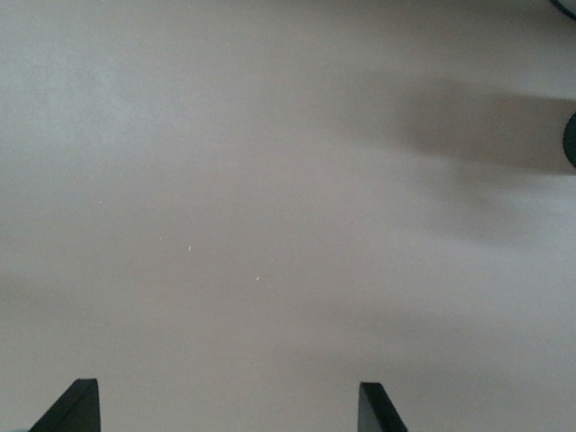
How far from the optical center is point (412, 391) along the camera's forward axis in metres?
0.61

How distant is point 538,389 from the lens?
0.62 meters

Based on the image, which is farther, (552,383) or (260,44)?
(552,383)

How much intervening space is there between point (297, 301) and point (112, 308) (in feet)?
0.81

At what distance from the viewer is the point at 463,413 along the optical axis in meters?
0.61

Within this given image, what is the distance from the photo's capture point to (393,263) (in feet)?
1.95

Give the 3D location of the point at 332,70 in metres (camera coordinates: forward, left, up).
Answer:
(0.572, -0.055, 0.185)

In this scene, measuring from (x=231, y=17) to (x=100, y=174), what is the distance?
259 millimetres

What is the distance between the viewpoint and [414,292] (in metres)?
0.60

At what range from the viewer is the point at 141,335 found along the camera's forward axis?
57.6 cm

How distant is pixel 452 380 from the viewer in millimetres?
609

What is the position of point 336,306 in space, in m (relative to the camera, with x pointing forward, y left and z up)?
(0.592, -0.064, -0.122)

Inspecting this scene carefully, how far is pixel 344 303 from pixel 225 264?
167 mm

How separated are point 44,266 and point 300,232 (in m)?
0.34

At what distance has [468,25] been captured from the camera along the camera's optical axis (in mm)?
580

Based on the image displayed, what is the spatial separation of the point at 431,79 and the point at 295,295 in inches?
12.97

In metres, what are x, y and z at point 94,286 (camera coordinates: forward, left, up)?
(0.568, 0.257, -0.093)

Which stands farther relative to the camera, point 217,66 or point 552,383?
point 552,383

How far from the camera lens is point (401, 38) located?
0.57m

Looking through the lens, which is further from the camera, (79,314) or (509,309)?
(509,309)

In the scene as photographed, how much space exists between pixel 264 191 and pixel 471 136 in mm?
278
